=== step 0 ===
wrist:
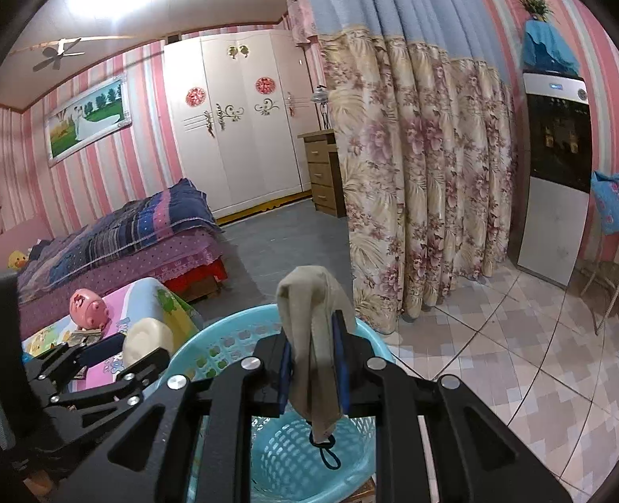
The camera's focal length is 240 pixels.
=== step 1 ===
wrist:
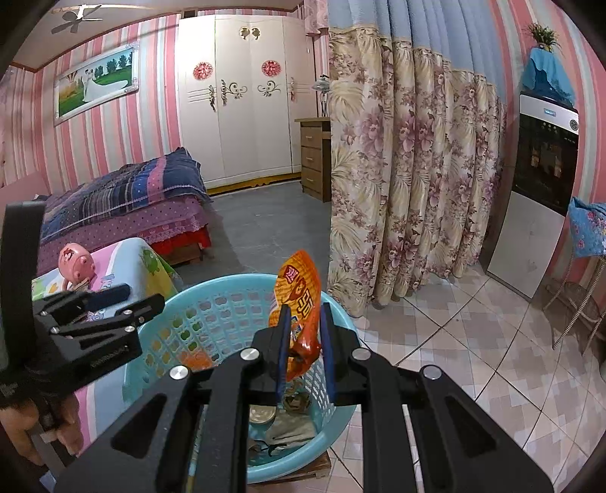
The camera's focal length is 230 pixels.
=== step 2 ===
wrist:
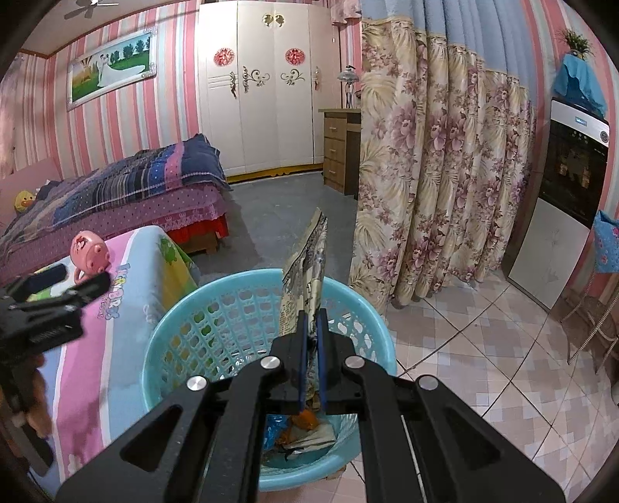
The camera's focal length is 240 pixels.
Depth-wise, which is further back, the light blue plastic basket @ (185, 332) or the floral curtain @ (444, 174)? floral curtain
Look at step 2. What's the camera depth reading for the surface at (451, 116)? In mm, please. 495
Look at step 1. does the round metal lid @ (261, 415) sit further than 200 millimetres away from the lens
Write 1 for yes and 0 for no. 1
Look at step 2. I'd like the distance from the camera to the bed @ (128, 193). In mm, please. 853
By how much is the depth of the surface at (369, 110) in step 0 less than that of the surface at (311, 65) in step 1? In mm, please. 1696
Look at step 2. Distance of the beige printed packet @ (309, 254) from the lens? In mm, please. 144
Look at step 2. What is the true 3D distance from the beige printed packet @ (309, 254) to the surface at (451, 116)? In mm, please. 650
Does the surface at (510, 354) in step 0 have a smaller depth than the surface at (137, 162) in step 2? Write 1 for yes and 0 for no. 1
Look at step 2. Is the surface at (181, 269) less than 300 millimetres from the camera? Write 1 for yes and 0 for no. 0
